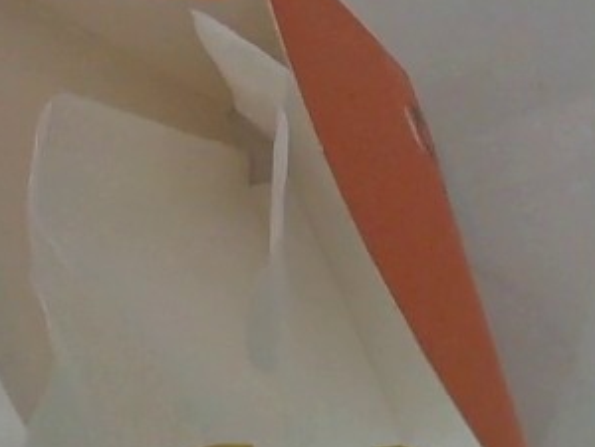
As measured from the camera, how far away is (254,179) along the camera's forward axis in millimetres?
214

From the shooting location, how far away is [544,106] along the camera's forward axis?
21.3 centimetres

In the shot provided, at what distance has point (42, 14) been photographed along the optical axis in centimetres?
12.3

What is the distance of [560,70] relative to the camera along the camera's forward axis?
0.21 meters

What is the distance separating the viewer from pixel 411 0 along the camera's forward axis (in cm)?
22.1

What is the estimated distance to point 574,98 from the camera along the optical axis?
21.3cm

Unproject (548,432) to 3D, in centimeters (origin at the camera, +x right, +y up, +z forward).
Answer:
(6.6, -5.5, 20.5)

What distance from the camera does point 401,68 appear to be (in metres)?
0.22

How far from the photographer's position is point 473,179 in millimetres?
214

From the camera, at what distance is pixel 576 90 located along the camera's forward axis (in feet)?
0.70
